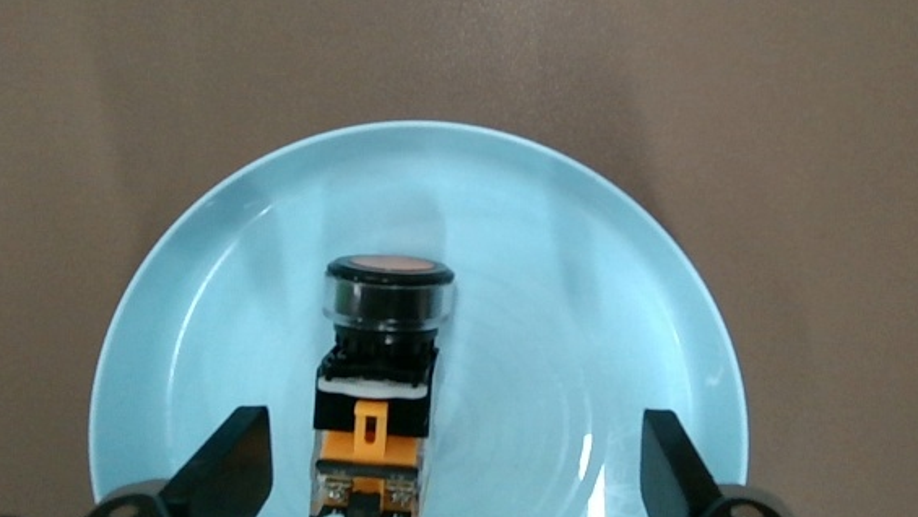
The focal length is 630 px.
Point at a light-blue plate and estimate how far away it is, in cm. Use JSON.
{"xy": [585, 324], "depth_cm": 19.0}
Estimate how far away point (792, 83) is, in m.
0.191
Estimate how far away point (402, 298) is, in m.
0.162
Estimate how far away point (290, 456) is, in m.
0.193
